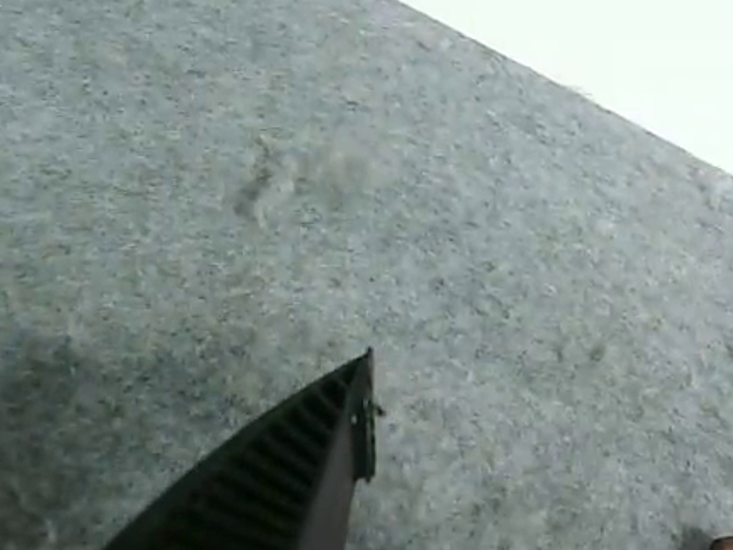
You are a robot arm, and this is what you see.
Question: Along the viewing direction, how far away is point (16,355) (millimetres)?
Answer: Somewhere near 214mm.

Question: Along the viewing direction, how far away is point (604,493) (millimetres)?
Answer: Somewhere near 251mm.

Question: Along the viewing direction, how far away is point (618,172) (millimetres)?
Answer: Somewhere near 396mm.

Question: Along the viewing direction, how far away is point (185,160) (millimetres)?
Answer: Somewhere near 287mm.

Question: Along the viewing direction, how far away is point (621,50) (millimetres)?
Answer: Somewhere near 418mm.

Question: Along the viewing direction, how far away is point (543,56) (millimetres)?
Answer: Somewhere near 433mm.

